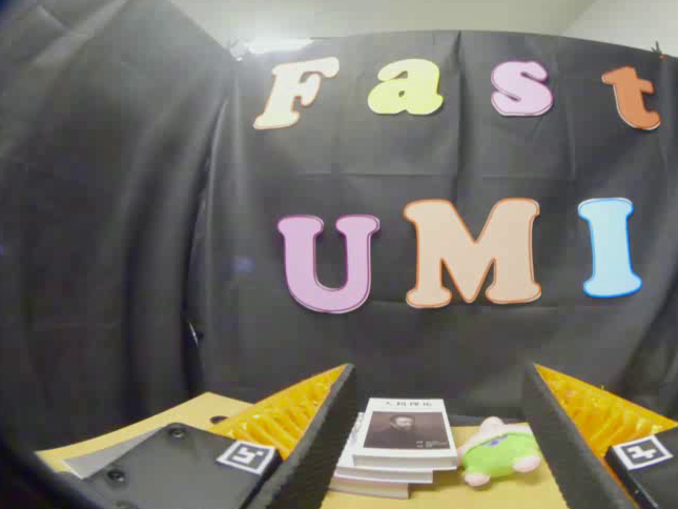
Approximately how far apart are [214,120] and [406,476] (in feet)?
4.191

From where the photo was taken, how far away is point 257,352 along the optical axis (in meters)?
1.016

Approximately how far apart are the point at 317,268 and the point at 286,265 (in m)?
0.101

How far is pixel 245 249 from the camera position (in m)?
1.048

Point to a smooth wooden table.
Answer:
(463, 506)

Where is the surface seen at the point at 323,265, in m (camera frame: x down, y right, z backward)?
(0.035, -0.046, -0.967)

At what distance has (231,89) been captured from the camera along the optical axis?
3.744 ft

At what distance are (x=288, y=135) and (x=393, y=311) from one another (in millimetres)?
702

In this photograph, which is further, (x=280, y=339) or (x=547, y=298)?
(x=280, y=339)

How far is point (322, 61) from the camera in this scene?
3.493 feet

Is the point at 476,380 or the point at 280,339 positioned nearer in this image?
the point at 476,380

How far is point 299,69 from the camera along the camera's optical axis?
108.9cm

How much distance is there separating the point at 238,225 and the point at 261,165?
0.744 feet

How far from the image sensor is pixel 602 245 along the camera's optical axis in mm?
703

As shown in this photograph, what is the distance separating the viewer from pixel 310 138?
1027 mm

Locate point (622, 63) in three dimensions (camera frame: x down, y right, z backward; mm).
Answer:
(-778, 914, -706)

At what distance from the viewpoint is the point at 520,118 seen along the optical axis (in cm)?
82.1
